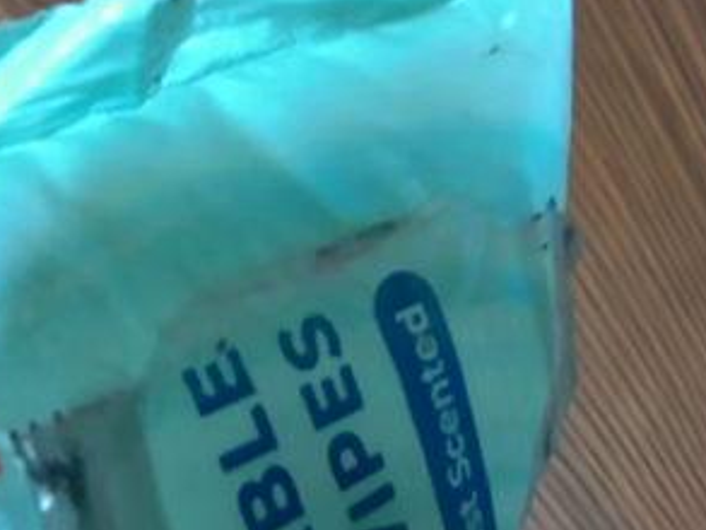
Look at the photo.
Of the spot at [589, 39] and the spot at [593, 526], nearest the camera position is the spot at [589, 39].
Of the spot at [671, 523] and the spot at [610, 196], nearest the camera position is the spot at [610, 196].
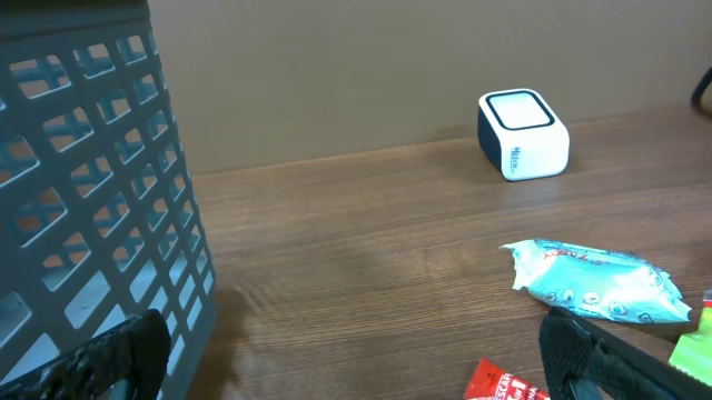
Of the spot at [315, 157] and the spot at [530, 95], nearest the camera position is the spot at [530, 95].
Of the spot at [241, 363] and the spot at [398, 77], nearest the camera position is the spot at [241, 363].
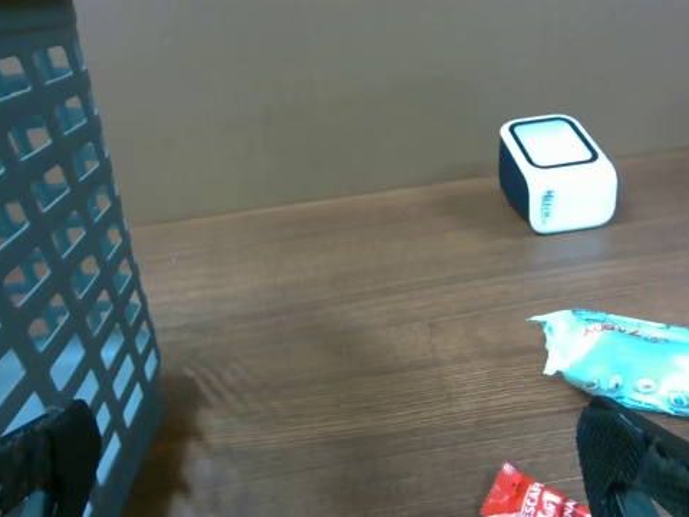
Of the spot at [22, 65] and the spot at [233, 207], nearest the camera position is the spot at [22, 65].
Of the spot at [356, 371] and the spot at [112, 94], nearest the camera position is the spot at [356, 371].
